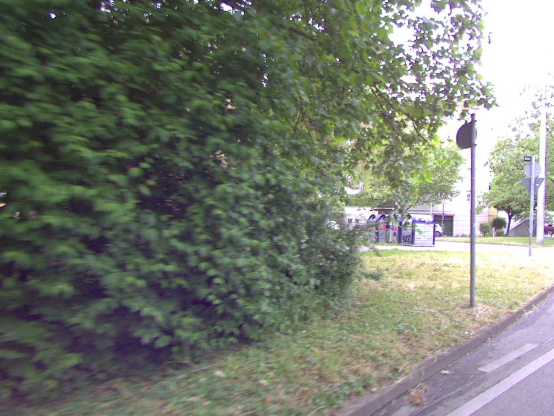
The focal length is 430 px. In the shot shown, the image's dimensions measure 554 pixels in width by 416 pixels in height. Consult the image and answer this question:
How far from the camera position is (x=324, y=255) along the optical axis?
647cm

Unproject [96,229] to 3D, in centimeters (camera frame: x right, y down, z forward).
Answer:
(-119, 14, 279)

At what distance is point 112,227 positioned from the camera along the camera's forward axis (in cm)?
295

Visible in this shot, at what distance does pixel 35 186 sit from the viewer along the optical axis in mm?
2478

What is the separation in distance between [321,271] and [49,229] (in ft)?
14.2

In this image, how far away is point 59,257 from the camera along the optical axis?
8.97ft

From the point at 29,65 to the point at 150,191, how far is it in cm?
136

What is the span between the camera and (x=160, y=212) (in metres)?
3.74

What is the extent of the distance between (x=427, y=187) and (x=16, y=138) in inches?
1897

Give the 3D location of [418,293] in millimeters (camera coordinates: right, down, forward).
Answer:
(2559, 1485, 7806)

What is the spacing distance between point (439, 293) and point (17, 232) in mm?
7140

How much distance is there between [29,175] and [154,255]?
0.96 m

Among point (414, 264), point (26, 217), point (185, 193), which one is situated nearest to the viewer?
point (26, 217)

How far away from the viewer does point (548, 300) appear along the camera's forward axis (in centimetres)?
851

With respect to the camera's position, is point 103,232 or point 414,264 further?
point 414,264

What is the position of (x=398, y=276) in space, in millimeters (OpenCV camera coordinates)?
(2882, 1564, 10248)

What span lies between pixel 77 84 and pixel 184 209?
118 centimetres

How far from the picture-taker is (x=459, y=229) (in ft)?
178

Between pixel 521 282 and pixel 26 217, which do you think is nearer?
pixel 26 217

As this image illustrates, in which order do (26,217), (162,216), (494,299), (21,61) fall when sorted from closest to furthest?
(21,61)
(26,217)
(162,216)
(494,299)

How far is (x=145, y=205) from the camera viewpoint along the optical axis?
12.6ft

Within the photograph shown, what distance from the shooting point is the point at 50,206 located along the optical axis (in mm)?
2956

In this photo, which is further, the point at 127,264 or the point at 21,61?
the point at 127,264
